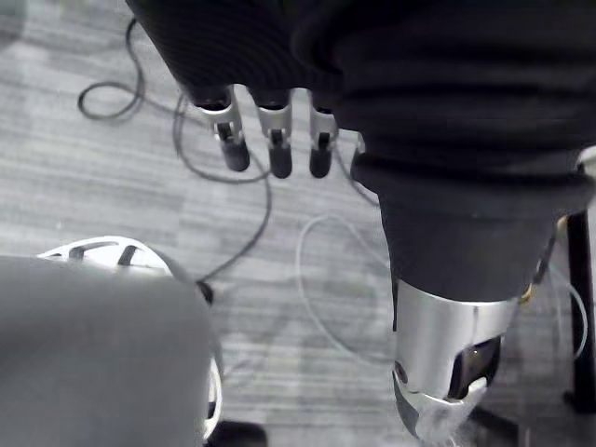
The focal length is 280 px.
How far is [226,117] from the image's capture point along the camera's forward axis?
0.126 metres

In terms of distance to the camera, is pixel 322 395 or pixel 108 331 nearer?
pixel 108 331

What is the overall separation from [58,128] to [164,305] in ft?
2.110

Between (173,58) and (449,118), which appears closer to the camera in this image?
(449,118)

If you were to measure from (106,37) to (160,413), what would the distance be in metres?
0.826

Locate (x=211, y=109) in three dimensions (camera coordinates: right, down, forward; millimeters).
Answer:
(-38, -49, 114)

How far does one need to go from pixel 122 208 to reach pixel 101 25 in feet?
1.401

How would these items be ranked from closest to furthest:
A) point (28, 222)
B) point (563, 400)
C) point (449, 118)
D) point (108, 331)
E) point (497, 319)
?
point (449, 118)
point (497, 319)
point (108, 331)
point (28, 222)
point (563, 400)

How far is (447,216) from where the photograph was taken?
0.062m

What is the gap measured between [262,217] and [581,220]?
2.947 feet

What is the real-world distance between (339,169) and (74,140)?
0.584 metres

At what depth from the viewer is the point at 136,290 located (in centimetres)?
13.9

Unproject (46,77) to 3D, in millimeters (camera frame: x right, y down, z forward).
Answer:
(-547, -322, 589)

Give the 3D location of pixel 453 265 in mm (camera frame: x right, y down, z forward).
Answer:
(35, 8, 68)

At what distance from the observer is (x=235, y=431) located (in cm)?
57.0

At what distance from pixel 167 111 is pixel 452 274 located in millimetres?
731

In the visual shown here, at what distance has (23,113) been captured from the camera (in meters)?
0.568

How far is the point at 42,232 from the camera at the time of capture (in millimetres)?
543

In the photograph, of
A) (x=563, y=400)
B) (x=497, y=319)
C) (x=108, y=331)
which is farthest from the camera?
(x=563, y=400)

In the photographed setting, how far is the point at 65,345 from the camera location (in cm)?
8.9

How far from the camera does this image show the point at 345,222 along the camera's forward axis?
0.710 metres

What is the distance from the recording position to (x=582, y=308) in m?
0.779

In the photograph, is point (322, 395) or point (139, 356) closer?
point (139, 356)
